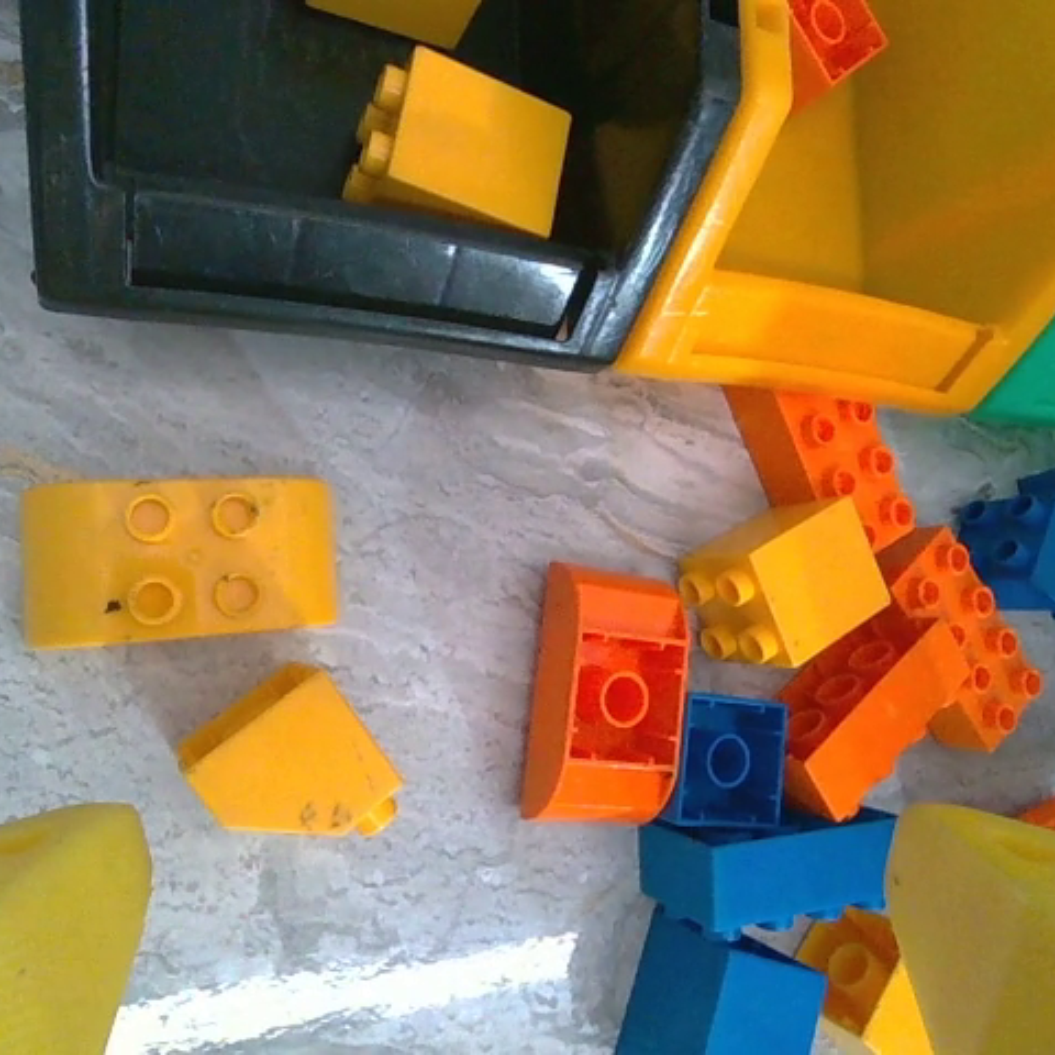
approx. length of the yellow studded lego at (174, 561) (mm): 61
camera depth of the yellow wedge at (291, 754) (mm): 163
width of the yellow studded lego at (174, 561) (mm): 31
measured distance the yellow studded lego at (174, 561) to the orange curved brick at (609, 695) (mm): 103
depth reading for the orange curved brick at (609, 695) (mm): 207
